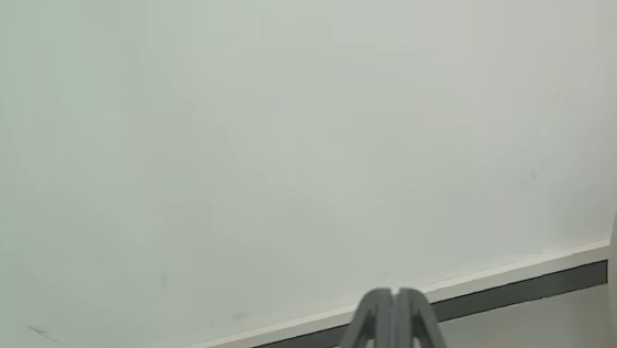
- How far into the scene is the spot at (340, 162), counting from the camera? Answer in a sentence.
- The camera sees the spot at (340, 162) at a depth of 69.9 cm.
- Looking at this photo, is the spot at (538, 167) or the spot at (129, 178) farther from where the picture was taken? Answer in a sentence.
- Of the spot at (538, 167) and the spot at (129, 178), the one with the larger depth is the spot at (129, 178).
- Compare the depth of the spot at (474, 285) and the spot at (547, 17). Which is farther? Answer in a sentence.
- As for the spot at (474, 285) and the spot at (547, 17), the farther away is the spot at (474, 285).
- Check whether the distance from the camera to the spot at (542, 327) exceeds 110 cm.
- No
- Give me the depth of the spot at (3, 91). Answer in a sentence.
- The spot at (3, 91) lies at roughly 74.5 cm from the camera.
